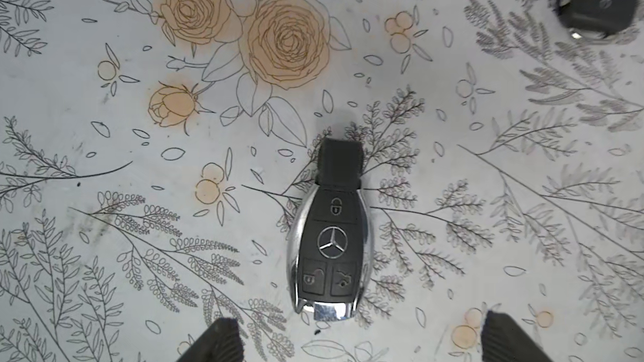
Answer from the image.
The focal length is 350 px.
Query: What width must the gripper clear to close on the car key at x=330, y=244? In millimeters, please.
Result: 34 mm
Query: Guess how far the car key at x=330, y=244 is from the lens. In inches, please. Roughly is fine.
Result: 6 in
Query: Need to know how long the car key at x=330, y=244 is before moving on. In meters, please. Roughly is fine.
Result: 0.07 m
